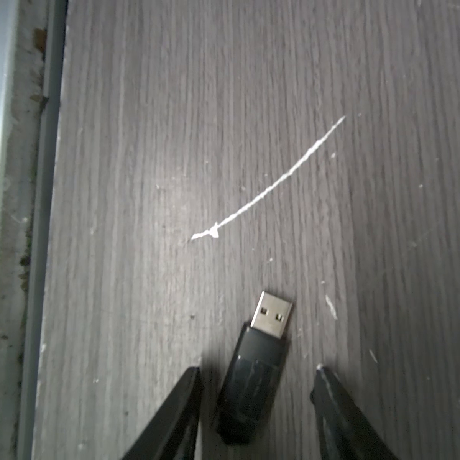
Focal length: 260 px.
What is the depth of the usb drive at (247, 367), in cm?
9.2
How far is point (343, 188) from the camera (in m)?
0.104
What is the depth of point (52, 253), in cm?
10.9
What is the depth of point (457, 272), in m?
0.098
